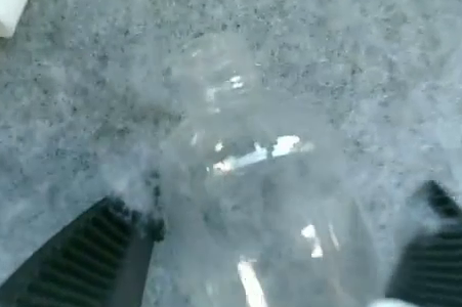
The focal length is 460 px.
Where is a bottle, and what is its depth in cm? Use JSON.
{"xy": [269, 166], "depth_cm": 10.8}
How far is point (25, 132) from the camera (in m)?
0.108
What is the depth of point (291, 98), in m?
0.118
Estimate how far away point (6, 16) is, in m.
0.096
